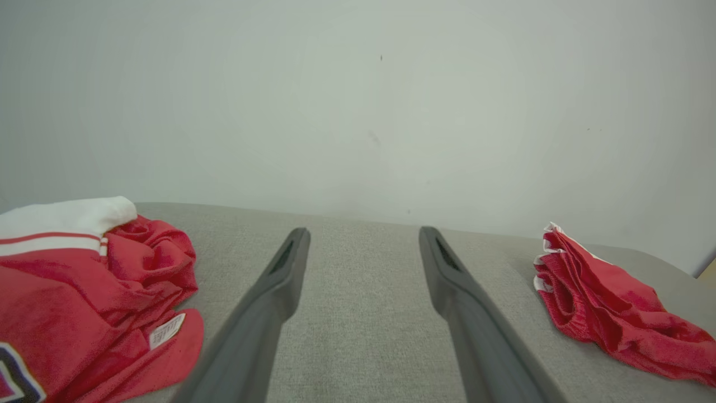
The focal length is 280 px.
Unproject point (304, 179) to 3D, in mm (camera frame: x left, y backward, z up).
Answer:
(123, -648, 34)

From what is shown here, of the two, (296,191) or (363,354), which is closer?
(363,354)

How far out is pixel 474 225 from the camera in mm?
765

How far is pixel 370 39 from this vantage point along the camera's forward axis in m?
0.541

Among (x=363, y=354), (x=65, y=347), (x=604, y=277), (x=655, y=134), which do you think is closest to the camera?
(x=65, y=347)

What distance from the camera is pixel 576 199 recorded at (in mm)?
763

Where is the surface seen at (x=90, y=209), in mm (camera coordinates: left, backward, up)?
(189, -189, -11)

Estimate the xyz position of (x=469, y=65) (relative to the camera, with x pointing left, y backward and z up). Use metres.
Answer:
(-0.236, -0.583, 0.271)

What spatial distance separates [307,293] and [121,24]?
59.7cm

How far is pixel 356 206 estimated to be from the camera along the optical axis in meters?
0.697

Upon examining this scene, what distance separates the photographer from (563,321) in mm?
265

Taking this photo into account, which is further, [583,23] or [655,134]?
[655,134]

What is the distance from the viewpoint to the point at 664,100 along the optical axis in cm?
66.3

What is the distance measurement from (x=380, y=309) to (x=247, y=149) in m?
0.484

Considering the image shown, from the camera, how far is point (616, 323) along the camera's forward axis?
231mm

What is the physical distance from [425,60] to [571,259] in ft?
1.483

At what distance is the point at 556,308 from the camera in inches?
11.03

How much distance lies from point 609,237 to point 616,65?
1.719 ft

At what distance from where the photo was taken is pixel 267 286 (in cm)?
7.6

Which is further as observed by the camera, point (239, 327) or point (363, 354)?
point (363, 354)

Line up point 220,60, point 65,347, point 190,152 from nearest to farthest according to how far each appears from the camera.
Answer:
point 65,347 → point 220,60 → point 190,152

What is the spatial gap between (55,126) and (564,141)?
3.768 ft

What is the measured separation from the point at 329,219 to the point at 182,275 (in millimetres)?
224
